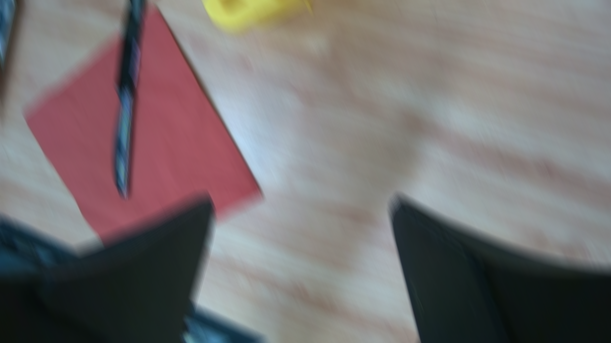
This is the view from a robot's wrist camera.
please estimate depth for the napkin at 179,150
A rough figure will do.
about 12 inches

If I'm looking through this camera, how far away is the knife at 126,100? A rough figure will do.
about 12 inches

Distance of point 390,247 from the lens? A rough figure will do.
about 11 inches

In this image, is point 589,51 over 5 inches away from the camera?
yes

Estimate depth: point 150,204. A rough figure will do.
about 13 inches

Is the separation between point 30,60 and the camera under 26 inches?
yes

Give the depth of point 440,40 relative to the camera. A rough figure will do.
about 9 inches

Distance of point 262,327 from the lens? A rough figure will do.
about 13 inches

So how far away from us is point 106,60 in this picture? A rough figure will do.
about 12 inches

